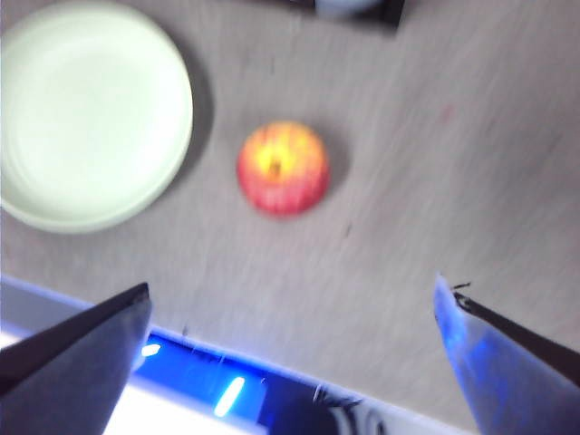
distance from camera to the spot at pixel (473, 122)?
~351 mm
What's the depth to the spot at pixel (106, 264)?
~358 mm
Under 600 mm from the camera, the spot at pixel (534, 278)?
Yes
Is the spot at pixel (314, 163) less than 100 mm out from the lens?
No
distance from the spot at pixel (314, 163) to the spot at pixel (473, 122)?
~156 mm
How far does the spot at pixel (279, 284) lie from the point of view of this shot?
~347 mm
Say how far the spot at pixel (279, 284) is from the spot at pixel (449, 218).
~153 mm
